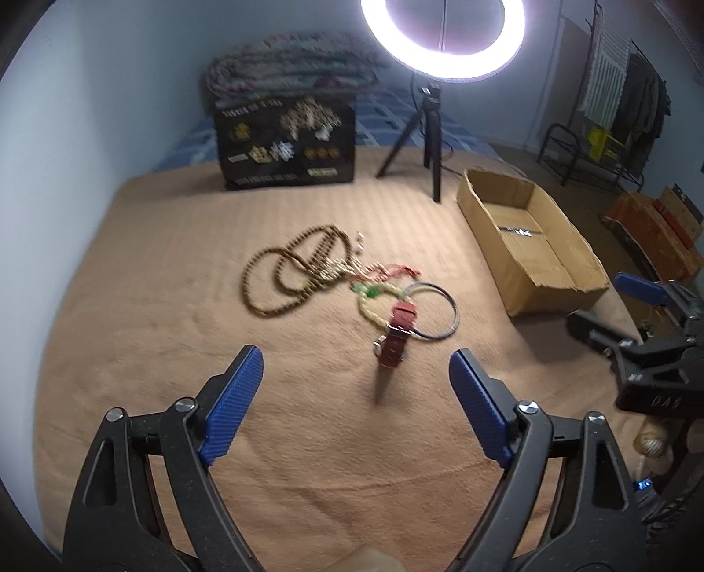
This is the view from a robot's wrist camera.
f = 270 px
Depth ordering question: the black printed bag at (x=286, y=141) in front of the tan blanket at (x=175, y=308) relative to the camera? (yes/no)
No.

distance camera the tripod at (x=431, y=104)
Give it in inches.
Depth: 14.6 inches.

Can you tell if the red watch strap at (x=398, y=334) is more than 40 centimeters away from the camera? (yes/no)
No.

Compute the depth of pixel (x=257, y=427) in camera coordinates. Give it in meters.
Estimated at 0.203 meters.

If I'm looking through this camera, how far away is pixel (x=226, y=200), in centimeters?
Roughly 41.6 centimeters from the viewpoint.

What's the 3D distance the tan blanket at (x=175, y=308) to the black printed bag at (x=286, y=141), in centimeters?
roughly 31.3 centimeters

